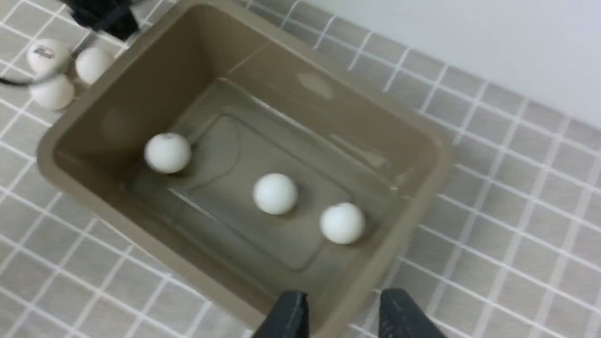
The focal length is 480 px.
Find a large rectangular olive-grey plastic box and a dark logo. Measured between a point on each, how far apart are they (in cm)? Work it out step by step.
Large rectangular olive-grey plastic box: at (318, 90), depth ≈ 46.8 cm
Dark logo: at (49, 55), depth ≈ 55.0 cm
Offset across the image ≈ 31.3 cm
Depth offset = 55.0 - 46.8 = 8.2 cm
Straight-line distance = √(offset across the image² + depth offset²) = √(31.3² + 8.2²) = 32.4 cm
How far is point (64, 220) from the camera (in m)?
0.495
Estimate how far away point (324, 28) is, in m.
0.581
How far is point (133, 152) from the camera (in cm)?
49.7
